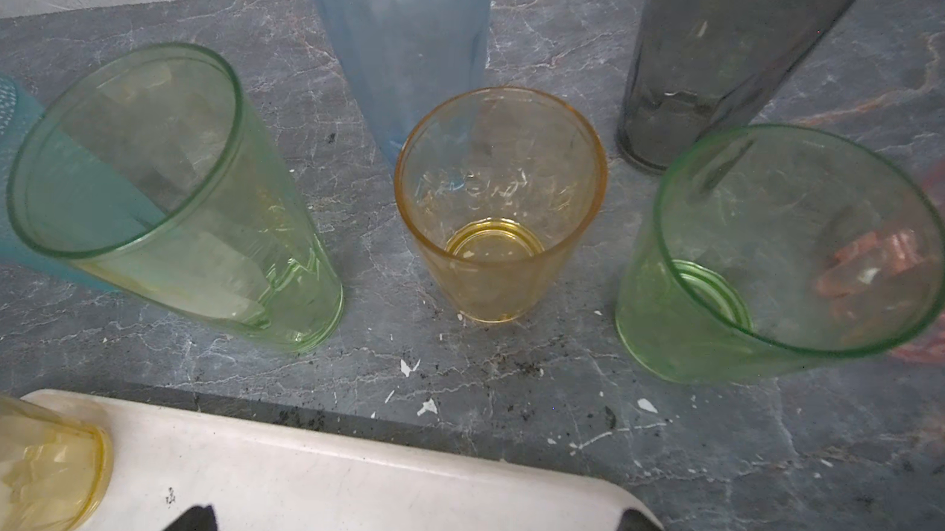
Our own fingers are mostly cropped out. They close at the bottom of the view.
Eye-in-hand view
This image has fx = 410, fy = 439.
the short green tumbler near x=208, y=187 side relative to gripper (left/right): Left.
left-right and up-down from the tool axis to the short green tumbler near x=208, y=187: Left: 6.2 cm, then up: 6.1 cm.
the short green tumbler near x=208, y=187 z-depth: 11.9 cm.
